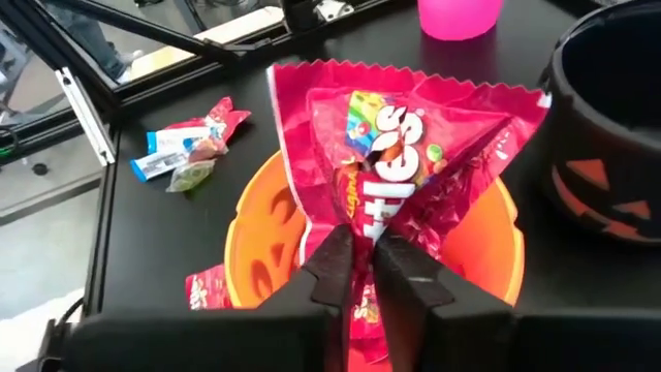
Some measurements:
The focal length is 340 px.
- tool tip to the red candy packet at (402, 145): 0.035 metres
